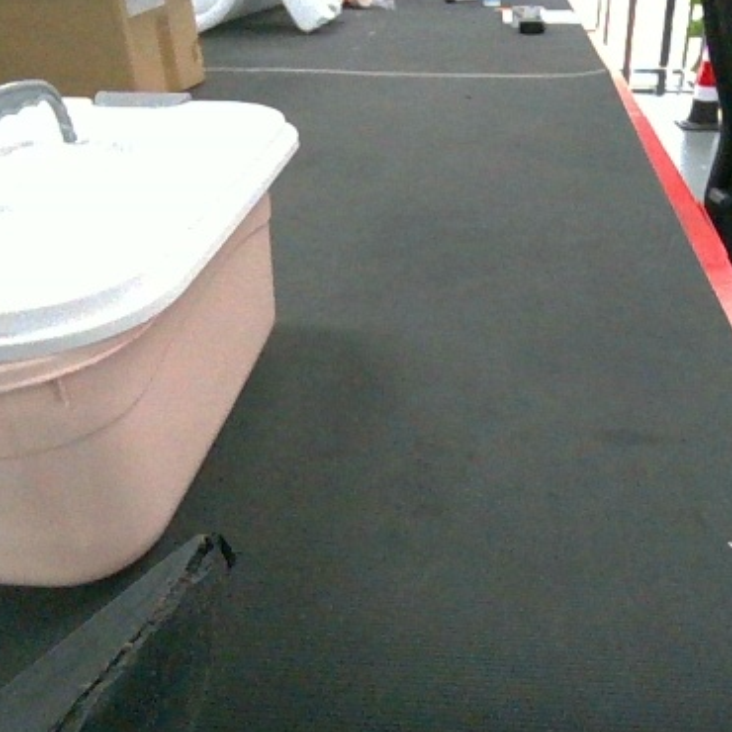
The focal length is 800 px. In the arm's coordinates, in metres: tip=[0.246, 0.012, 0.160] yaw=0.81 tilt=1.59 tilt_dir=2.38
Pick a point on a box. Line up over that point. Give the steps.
Box: at (44, 442)
Going straight down, the gripper lands: below the image
Error right in the image: about -0.179 m
Error up in the image: about 0.183 m
Image right, in the arm's axes = (cos(yaw), sin(yaw)) = (cos(0.81), sin(0.81)) = (0.689, 0.724)
Image up, in the arm's axes = (-sin(yaw), cos(yaw)) = (-0.724, 0.689)
Move = error right * image right + error up * image up = -0.179 * (0.689, 0.724) + 0.183 * (-0.724, 0.689) = (-0.256, -0.004) m
Goal = tip + move = (0.246, 0.012) + (-0.256, -0.004) = (-0.010, 0.008) m
Length of the move = sqrt((-0.256)^2 + (-0.004)^2) = 0.256 m
Lined up already (within 0.02 m)? 0.256 >= 0.02, so no
